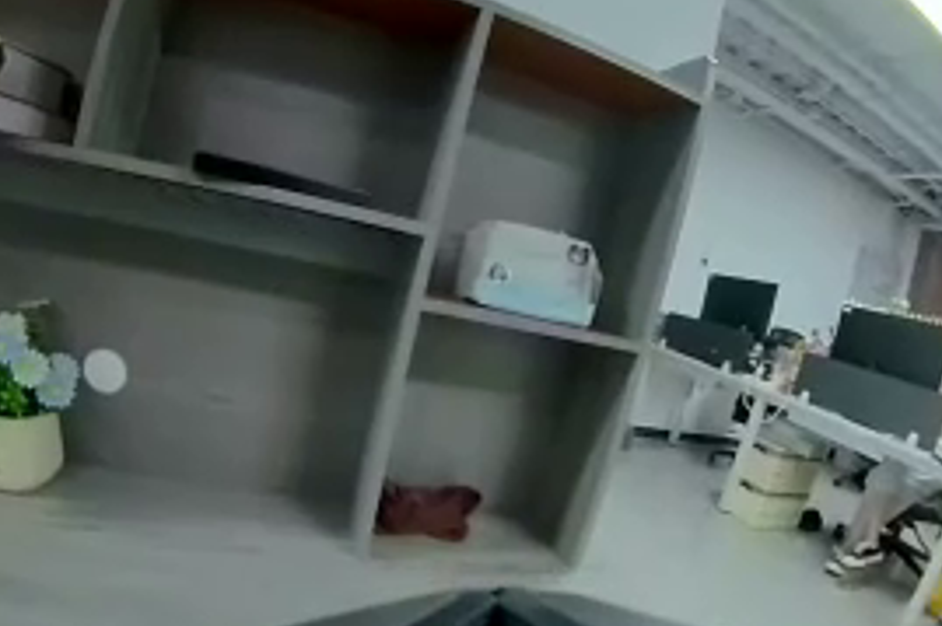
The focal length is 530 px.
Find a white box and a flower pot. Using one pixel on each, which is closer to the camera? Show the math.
White box: at (530, 281), depth ~ 51.7 cm
Flower pot: at (1, 442), depth ~ 39.1 cm
Depths: 39.1 < 51.7
Closer: flower pot
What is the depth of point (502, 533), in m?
0.612
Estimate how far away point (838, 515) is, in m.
2.978
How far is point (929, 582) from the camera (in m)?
1.603
